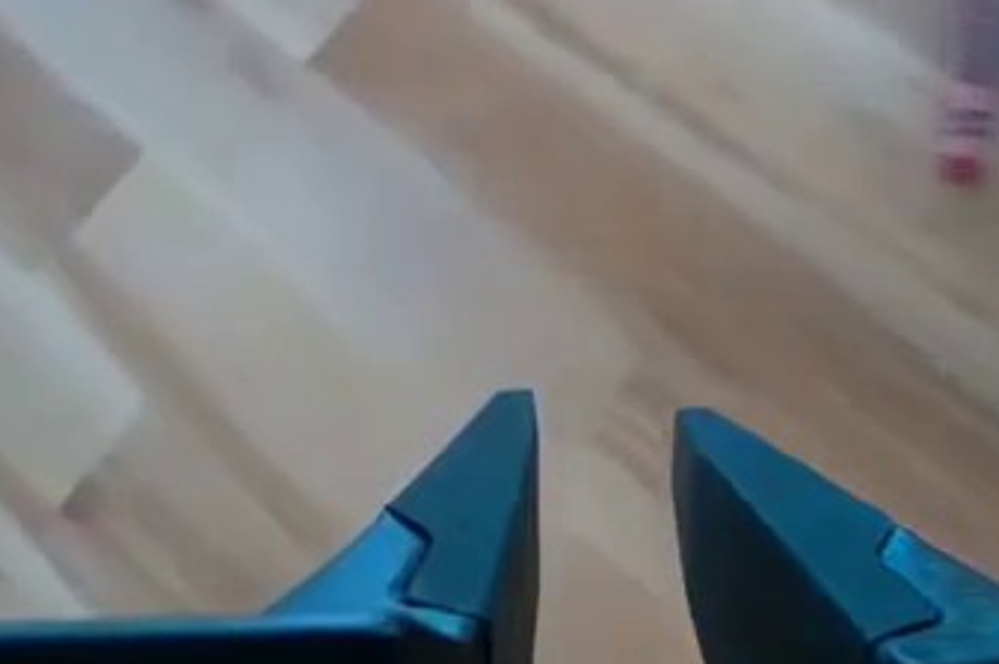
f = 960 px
In image space from the wrist cam, does the gripper go up or down toward the single red crayon? -> Up
how far ahead along the gripper direction is the single red crayon -> Approximately 134mm
